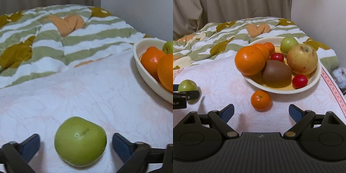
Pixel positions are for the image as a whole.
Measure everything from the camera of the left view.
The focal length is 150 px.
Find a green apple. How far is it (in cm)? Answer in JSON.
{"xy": [80, 140], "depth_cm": 13.1}
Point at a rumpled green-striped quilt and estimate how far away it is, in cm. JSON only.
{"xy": [16, 42], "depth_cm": 62.1}
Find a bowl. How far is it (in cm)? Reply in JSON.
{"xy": [138, 63], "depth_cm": 22.5}
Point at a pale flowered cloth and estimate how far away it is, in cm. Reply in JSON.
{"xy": [76, 92], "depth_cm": 22.2}
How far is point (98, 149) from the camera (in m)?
0.136
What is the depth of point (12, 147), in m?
0.096
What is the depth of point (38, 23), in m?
0.718
